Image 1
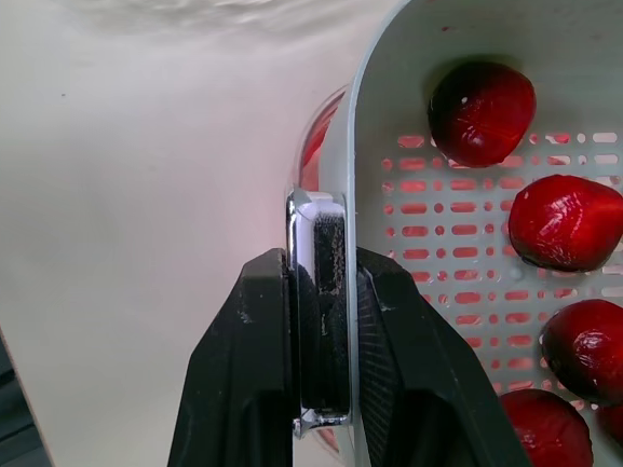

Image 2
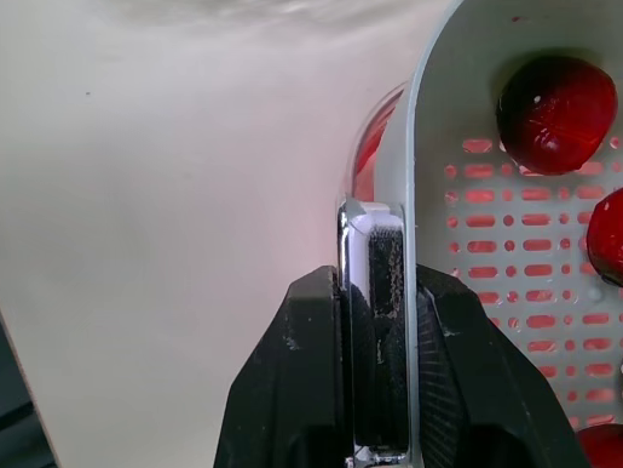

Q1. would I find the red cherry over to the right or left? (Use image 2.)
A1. right

